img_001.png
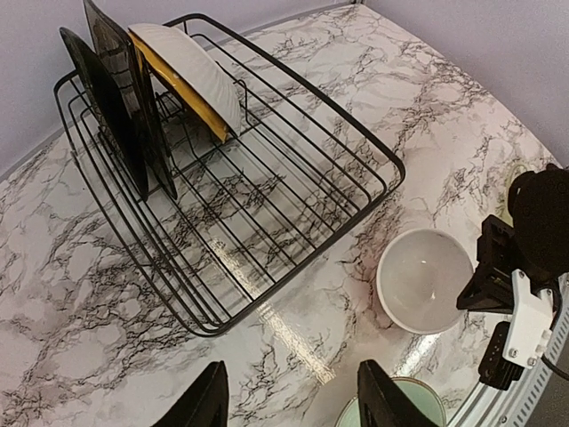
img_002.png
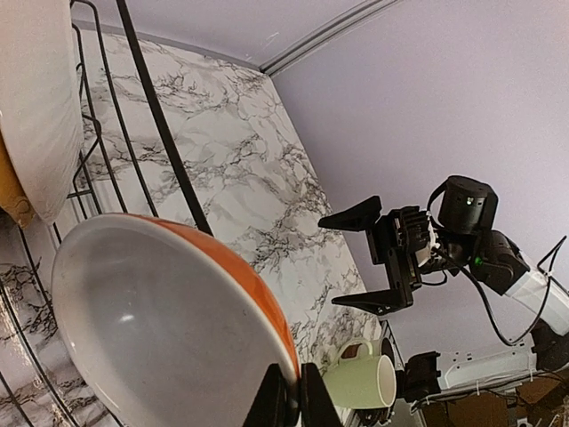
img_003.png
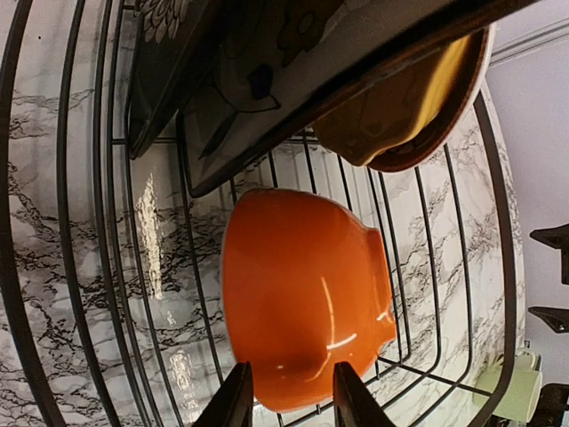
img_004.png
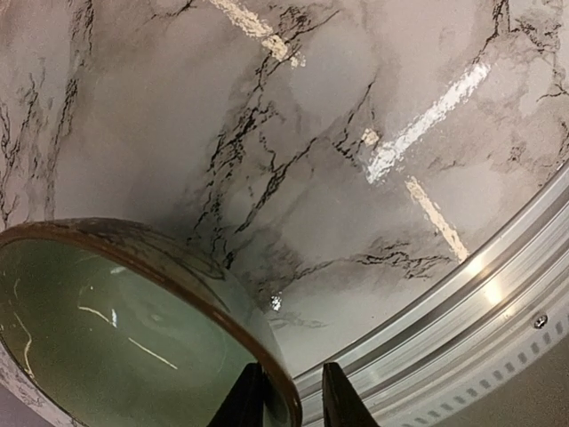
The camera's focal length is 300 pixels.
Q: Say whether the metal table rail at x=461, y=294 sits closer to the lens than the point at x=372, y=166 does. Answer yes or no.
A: no
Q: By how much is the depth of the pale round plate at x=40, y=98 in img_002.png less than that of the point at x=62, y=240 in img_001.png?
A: 9.3 inches
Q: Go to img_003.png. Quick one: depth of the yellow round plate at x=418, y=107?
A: 3.9 inches
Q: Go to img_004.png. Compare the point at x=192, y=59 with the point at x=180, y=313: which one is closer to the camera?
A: the point at x=192, y=59
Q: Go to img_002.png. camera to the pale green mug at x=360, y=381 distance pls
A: 15.0 inches
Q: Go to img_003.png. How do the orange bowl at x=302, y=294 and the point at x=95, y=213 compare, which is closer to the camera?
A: the orange bowl at x=302, y=294
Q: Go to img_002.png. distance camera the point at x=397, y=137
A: 24.7 inches
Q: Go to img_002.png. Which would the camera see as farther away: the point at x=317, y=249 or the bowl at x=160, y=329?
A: the point at x=317, y=249
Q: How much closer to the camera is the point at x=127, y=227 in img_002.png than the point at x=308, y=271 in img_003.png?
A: 0.9 inches
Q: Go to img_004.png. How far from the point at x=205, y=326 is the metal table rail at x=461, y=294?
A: 4.7 inches
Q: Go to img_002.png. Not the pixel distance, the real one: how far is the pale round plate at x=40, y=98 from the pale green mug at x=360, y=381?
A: 17.9 inches
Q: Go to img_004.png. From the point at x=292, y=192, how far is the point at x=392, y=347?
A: 3.9 inches
